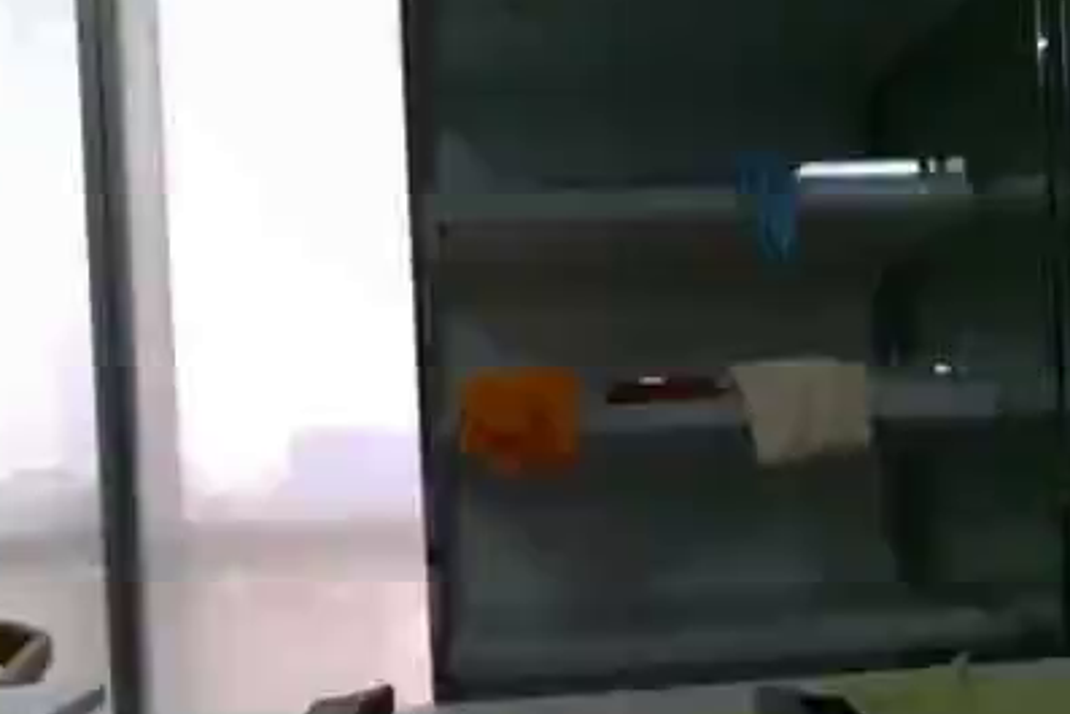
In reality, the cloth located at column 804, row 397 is 0.19 m wide.
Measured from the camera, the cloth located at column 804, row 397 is 1.38 m away.
